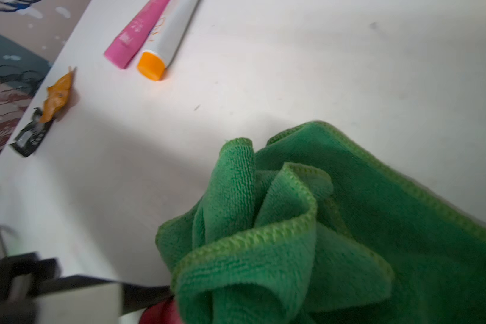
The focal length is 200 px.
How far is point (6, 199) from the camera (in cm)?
33.3
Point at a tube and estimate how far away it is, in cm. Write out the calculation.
Pixel: (160, 46)
Edges: (162, 13), (186, 26)
Apparent size = √((186 − 162)² + (26 − 13)²) = 27 px
True size ≈ 3.1 cm
Depth = focal length × true size ÷ apparent size = 200 × 3.1 ÷ 27 = 23.0 cm
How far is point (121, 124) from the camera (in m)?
0.23
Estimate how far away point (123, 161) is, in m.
0.22
